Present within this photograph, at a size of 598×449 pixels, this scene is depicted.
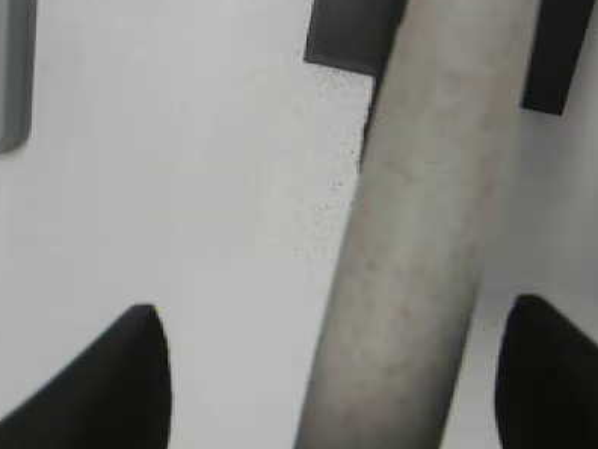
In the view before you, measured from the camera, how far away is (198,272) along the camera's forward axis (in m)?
0.259

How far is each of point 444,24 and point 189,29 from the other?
0.525 ft

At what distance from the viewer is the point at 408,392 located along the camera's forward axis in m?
0.092

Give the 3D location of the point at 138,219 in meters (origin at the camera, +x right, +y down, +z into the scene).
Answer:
(-0.055, -0.002, 0.256)

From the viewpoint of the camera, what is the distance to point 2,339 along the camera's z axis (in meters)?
0.282

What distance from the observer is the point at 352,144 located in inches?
9.24

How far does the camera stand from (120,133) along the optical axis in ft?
0.812

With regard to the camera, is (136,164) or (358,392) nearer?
(358,392)

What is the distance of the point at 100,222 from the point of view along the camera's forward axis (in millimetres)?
259

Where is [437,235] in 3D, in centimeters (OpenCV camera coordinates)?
(1.7, 0.1, 8.8)

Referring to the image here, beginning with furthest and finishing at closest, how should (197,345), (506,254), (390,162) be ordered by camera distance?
(197,345) > (506,254) > (390,162)

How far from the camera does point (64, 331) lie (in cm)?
27.6

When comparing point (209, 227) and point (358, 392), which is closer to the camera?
point (358, 392)

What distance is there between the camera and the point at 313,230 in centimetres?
24.7

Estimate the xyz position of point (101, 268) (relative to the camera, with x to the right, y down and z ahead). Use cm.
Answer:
(-6.9, 1.5, 26.5)

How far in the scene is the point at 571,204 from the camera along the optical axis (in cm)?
22.8

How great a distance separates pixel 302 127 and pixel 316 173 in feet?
0.050

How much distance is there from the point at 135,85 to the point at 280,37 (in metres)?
0.050

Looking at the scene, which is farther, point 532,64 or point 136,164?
point 136,164

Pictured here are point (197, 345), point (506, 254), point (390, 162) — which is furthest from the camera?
point (197, 345)

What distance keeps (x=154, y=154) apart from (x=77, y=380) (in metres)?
0.154

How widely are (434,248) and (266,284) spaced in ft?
0.560

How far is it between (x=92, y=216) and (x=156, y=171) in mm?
29
